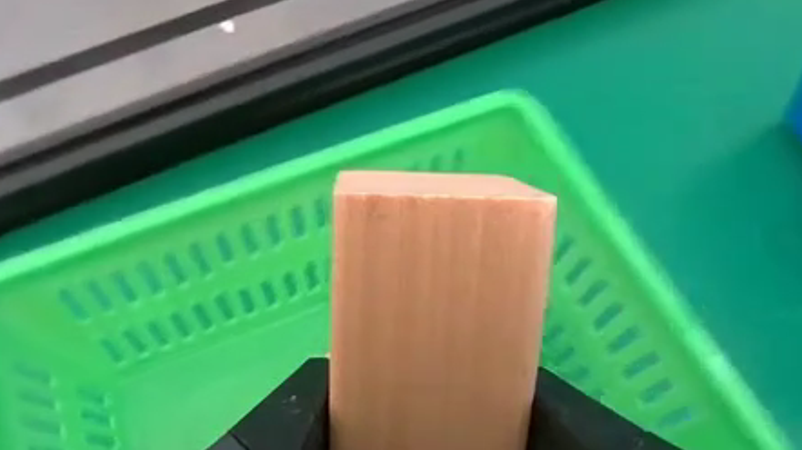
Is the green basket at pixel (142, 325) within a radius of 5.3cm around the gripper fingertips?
nope
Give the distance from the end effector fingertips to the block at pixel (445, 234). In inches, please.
The block at pixel (445, 234) is 1.6in away.
